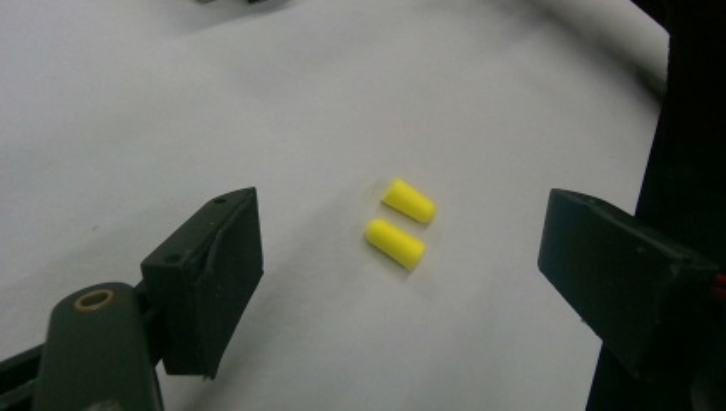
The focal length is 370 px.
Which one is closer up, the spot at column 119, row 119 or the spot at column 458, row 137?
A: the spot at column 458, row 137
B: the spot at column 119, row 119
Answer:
B: the spot at column 119, row 119
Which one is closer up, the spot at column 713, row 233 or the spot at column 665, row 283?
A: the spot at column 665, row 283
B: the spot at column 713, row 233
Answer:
A: the spot at column 665, row 283
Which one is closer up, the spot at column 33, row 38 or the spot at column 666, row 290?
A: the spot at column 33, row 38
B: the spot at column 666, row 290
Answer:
B: the spot at column 666, row 290
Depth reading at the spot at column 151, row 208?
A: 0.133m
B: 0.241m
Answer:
A: 0.133m
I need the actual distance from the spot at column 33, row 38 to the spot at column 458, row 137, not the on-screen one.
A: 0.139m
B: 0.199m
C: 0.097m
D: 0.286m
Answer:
B: 0.199m
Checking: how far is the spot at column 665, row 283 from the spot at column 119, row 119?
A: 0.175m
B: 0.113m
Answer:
A: 0.175m
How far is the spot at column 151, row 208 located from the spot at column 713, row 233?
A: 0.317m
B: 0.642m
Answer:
A: 0.317m
